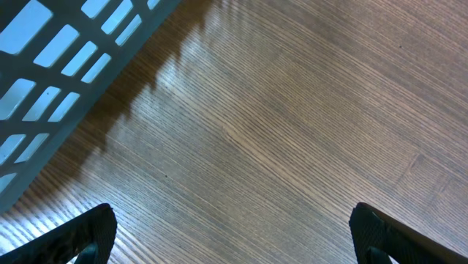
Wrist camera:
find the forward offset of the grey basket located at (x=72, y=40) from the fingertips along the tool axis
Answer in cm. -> 7.9 cm
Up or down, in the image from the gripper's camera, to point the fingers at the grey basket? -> Up
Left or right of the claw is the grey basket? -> Left
